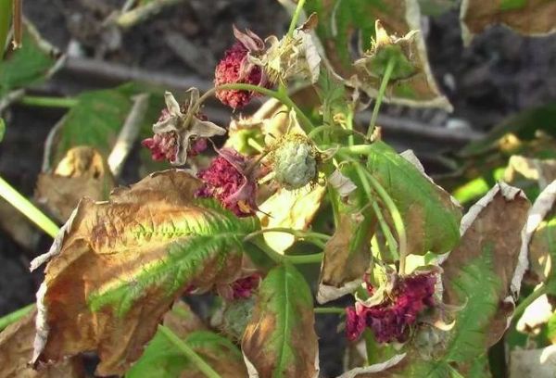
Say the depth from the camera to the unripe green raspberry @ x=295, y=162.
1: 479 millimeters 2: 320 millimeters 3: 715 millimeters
2

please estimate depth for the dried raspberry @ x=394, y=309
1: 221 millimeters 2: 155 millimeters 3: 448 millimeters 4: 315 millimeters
4

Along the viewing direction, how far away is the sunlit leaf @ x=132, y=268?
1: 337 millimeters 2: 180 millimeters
1

